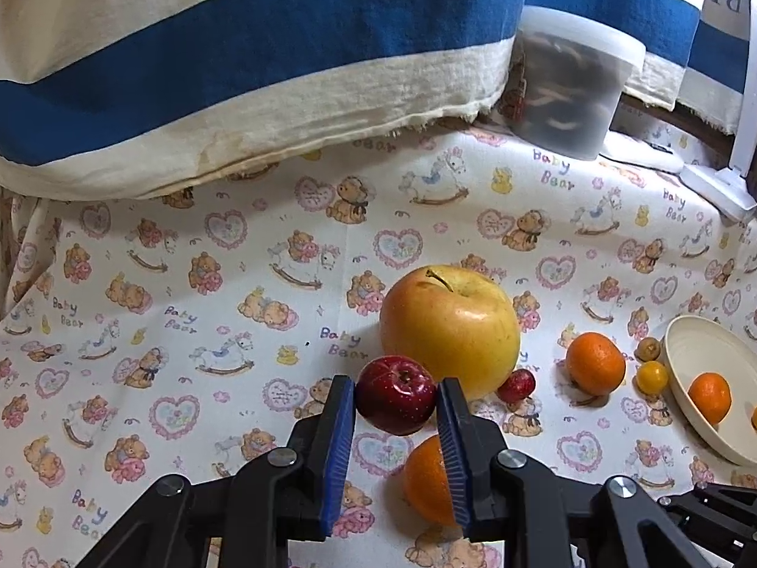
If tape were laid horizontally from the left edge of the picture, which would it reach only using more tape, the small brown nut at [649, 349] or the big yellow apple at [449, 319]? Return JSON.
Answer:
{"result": "the small brown nut"}
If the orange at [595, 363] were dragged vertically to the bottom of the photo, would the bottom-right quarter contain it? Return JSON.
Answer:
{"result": "yes"}
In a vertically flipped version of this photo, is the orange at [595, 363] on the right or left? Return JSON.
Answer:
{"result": "right"}
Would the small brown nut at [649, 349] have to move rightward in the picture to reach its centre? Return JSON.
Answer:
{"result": "no"}
